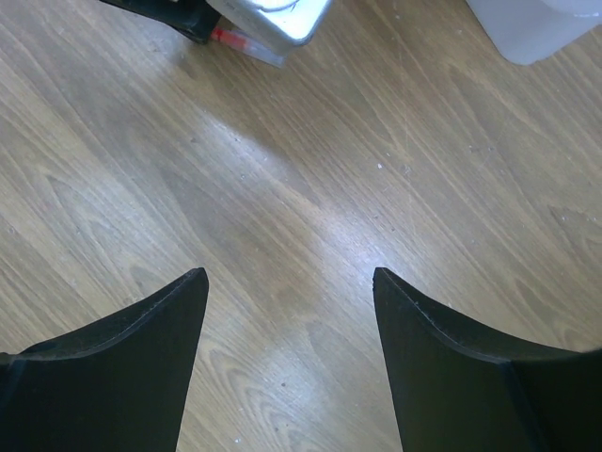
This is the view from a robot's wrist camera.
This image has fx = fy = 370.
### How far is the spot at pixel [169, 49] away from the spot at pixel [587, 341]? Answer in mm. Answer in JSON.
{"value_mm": 396}

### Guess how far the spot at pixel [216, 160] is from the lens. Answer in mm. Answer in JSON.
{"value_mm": 275}

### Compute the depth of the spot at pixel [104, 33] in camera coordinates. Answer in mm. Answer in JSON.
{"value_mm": 269}

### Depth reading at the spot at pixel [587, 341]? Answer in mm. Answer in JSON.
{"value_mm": 292}

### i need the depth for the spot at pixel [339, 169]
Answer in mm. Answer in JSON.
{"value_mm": 280}

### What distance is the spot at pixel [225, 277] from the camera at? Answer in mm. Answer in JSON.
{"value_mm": 278}

